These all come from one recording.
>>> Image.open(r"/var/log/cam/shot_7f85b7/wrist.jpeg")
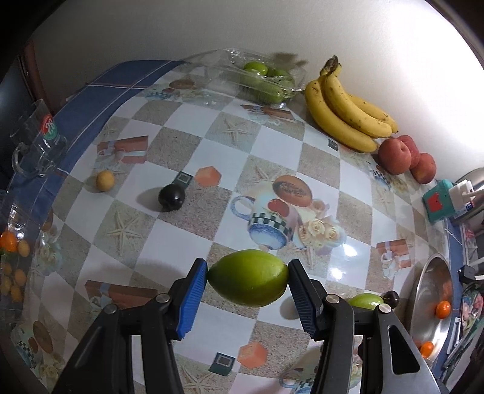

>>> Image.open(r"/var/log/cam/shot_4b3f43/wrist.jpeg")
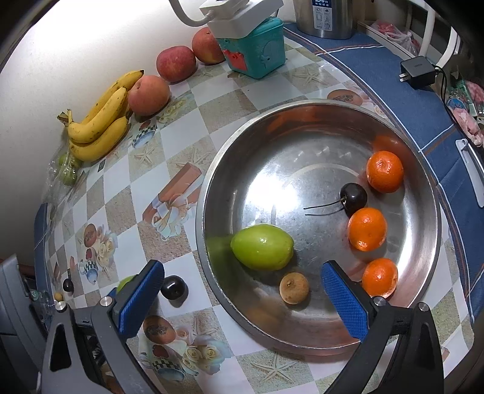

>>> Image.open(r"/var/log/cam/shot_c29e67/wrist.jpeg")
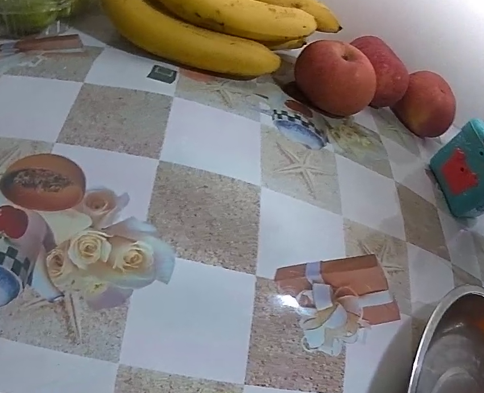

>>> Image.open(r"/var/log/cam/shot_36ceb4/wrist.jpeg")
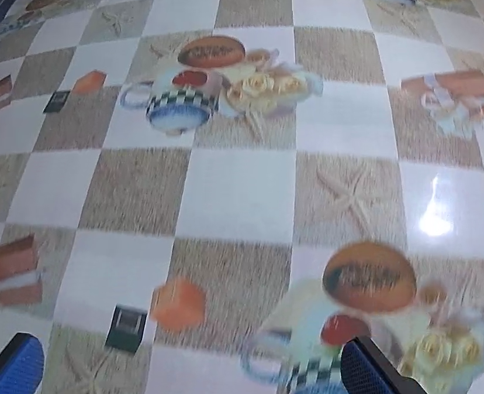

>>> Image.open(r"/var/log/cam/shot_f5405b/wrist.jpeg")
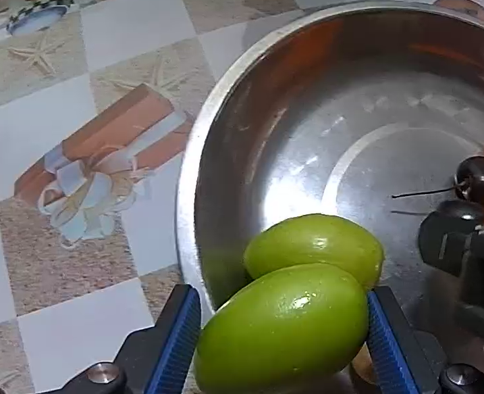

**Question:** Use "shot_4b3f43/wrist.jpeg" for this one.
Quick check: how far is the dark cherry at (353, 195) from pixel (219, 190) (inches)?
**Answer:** 4.7

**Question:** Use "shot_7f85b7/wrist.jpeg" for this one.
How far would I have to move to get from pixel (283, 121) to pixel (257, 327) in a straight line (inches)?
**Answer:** 11.4

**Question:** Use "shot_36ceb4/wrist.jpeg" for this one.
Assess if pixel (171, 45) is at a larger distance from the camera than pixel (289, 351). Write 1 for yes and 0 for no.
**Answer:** 1

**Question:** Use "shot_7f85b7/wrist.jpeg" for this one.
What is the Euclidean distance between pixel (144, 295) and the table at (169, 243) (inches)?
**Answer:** 2.4

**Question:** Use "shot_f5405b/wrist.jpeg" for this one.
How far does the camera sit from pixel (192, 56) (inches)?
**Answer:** 8.8

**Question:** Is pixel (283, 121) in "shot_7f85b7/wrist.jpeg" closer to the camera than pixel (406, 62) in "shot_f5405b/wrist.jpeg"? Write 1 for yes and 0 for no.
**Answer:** 0

